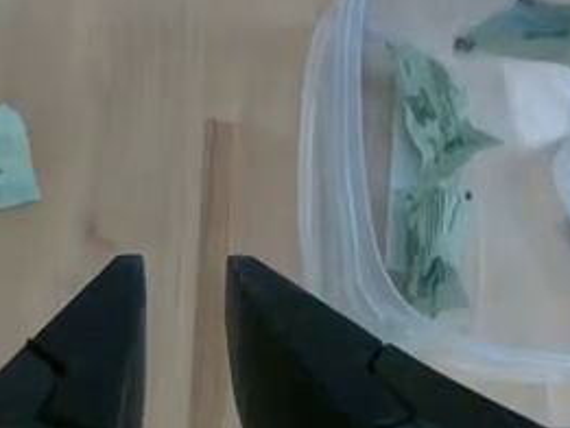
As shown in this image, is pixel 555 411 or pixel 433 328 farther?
pixel 555 411

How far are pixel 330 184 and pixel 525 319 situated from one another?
0.088m

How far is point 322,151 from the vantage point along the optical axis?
0.257 m

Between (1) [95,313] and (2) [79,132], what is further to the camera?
(2) [79,132]

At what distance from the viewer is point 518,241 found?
0.947 ft

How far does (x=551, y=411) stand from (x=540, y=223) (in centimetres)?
6.9

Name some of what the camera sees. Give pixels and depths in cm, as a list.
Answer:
- pale green Stevia packet (568, 27): 21.9 cm

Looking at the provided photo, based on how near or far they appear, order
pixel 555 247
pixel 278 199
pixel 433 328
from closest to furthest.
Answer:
pixel 433 328 < pixel 278 199 < pixel 555 247

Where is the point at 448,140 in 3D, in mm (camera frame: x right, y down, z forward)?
(57, -27, 275)

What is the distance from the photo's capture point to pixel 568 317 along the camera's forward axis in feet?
0.947

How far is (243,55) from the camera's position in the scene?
25.7 cm

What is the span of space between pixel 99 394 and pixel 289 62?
21.5 centimetres

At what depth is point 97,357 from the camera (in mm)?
72

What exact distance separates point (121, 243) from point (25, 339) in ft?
0.134

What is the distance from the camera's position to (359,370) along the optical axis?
75 mm

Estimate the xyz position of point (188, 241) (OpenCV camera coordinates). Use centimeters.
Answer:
(-3.1, 0.8, 22.5)

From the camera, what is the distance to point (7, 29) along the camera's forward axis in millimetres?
216

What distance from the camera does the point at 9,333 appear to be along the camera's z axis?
0.189 meters
